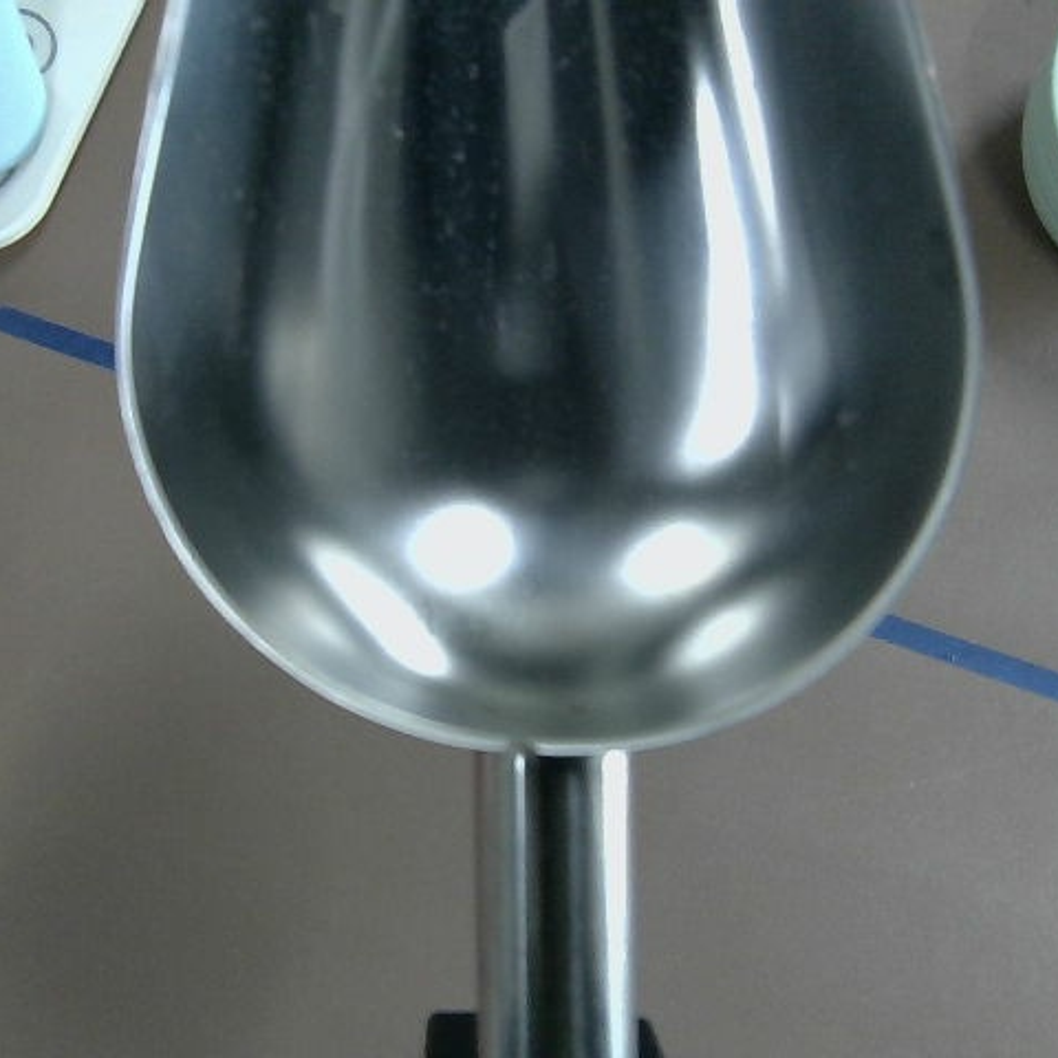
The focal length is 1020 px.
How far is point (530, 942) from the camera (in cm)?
11.4
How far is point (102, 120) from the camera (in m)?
0.385
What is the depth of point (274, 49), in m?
0.172
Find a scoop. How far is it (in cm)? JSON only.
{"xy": [547, 320], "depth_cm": 17.5}
